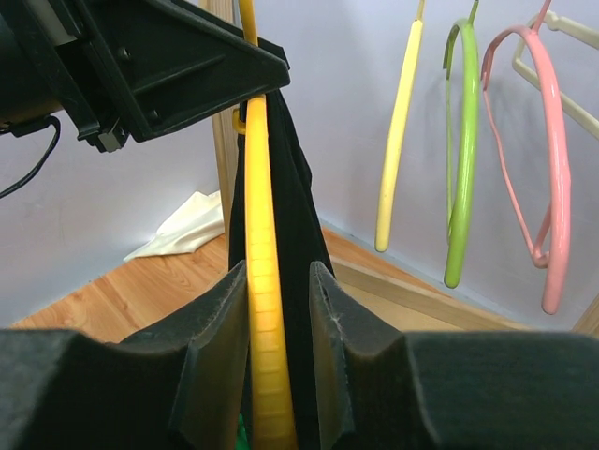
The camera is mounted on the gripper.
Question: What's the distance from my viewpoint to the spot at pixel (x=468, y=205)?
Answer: About 9.8 inches from the camera.

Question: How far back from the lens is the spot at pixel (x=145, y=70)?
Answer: 6.7 inches.

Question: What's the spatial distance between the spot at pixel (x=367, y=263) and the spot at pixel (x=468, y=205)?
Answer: 21.7 inches

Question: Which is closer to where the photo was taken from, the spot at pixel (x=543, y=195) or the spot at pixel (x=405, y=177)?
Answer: The spot at pixel (x=543, y=195) is nearer.

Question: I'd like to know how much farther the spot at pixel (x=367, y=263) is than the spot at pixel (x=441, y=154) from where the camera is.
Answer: The spot at pixel (x=367, y=263) sits 6.1 inches further back.

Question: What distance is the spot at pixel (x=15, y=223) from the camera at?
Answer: Close to 25.4 inches.

